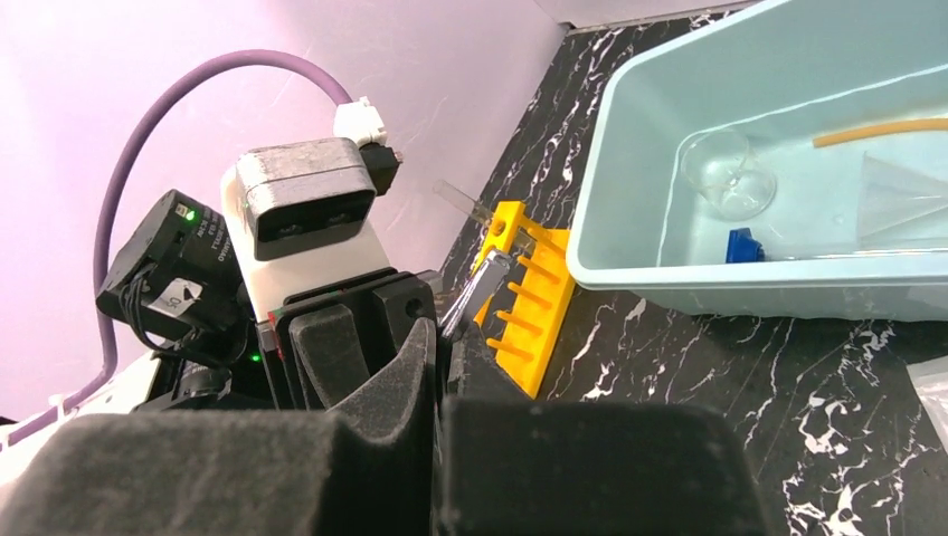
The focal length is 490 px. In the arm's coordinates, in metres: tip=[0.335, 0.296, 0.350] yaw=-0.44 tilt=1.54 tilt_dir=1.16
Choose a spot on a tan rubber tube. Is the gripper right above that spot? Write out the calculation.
Tan rubber tube: pixel (913, 125)
Where the gripper would land: (820, 493)
Offset right in the image ~ 0.165 m
Offset up in the image ~ 0.227 m
Image right, in the arm's axes = (cos(yaw), sin(yaw)) = (cos(-0.44), sin(-0.44)) = (0.905, -0.426)
Image up, in the arm's axes = (-sin(yaw), cos(yaw)) = (0.426, 0.905)
Move = offset right * image right + offset up * image up = 0.165 * (0.905, -0.426) + 0.227 * (0.426, 0.905) = (0.246, 0.135) m
Goal = tip + move = (0.335, 0.296) + (0.246, 0.135) = (0.581, 0.431) m
Distance to move = sqrt(0.246**2 + 0.135**2) = 0.281 m
Lined up (within 0.02 m)? 0.281 >= 0.02, so no
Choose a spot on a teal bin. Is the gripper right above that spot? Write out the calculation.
Teal bin: pixel (804, 69)
Where the gripper would land: (820, 493)
Offset right in the image ~ 0.129 m (measured in the arm's xy plane; from this camera angle, the point appears left of the landing spot)
Offset up in the image ~ 0.268 m
Image right, in the arm's axes = (cos(yaw), sin(yaw)) = (cos(-0.44), sin(-0.44)) = (0.905, -0.426)
Image up, in the arm's axes = (-sin(yaw), cos(yaw)) = (0.426, 0.905)
Move = offset right * image right + offset up * image up = 0.129 * (0.905, -0.426) + 0.268 * (0.426, 0.905) = (0.231, 0.188) m
Goal = tip + move = (0.335, 0.296) + (0.231, 0.188) = (0.566, 0.484) m
Distance to move = sqrt(0.231**2 + 0.188**2) = 0.298 m
Lined up (within 0.02 m)? 0.298 >= 0.02, so no
